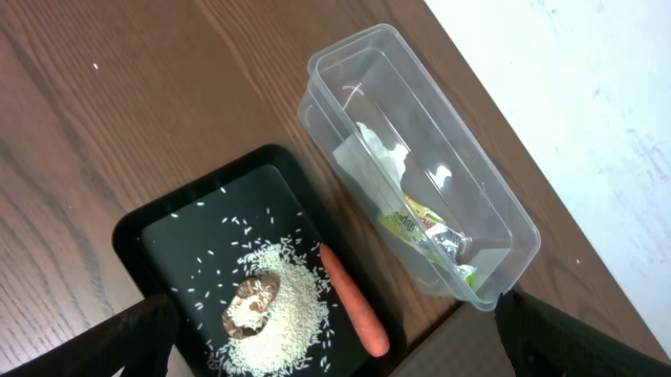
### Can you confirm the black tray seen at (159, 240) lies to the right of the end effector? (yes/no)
No

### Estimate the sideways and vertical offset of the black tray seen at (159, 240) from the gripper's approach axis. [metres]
0.178 metres to the left and 0.123 metres down

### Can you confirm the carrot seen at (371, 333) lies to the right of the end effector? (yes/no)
Yes

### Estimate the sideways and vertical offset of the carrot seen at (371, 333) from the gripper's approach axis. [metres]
0.037 metres to the right and 0.229 metres down

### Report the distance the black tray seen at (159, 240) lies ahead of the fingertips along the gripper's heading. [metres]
0.211 metres

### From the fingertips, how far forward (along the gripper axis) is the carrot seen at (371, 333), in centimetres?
19.0 centimetres

